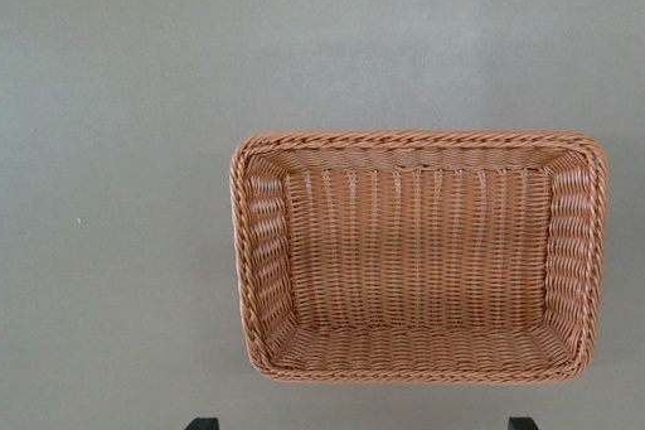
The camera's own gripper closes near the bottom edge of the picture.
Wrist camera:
1. Range to the brown wicker basket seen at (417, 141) in cm? Answer in a sentence.
The camera sees the brown wicker basket at a depth of 43.4 cm.
2. The gripper should point straight at the brown wicker basket. How far must it move in each in-plane direction in cm? Answer in a sentence.
Relative to where the gripper currently aims, the brown wicker basket lies 2.9 cm right and 12.8 cm up.
